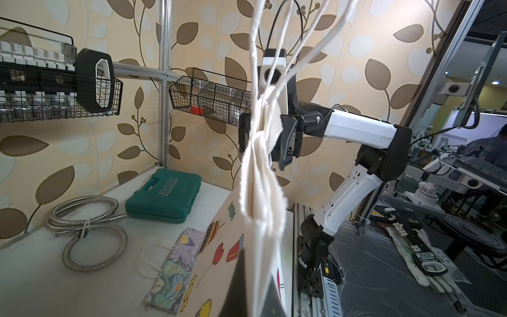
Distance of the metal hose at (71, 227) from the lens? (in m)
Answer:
Maybe 0.470 m.
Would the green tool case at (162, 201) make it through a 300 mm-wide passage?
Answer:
Yes
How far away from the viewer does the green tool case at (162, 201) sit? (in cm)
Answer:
58.9 cm.
